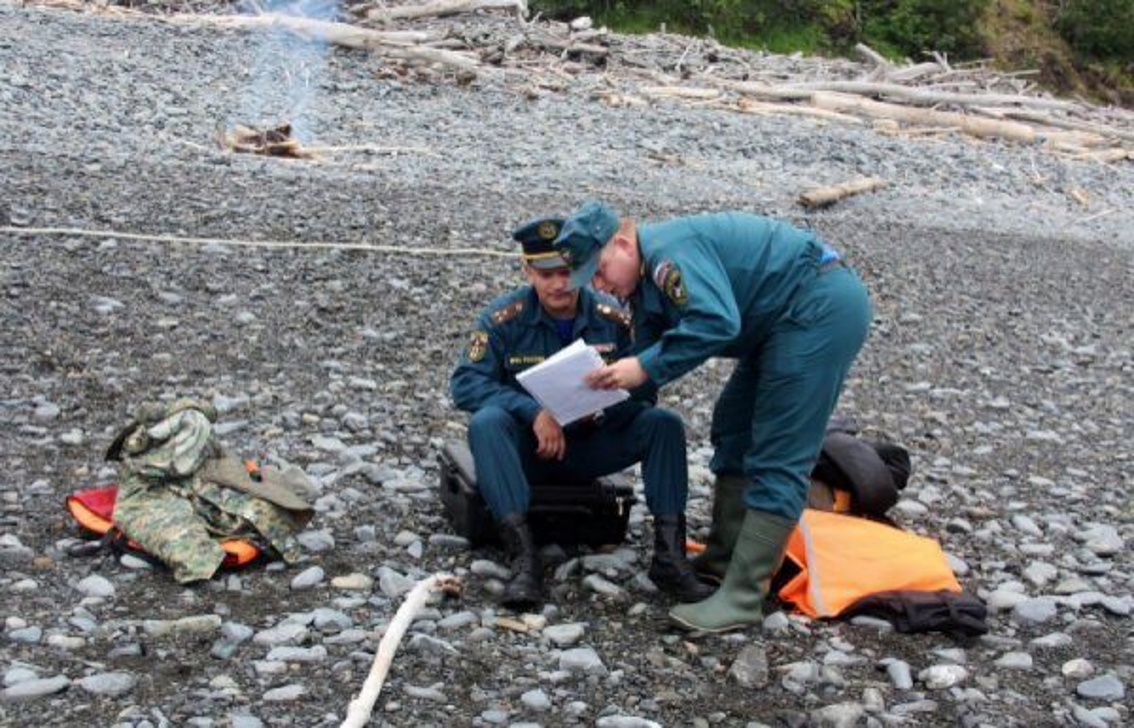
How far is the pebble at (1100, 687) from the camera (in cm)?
475.0
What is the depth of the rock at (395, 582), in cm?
506.2
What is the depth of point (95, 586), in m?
4.816
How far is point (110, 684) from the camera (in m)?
4.150
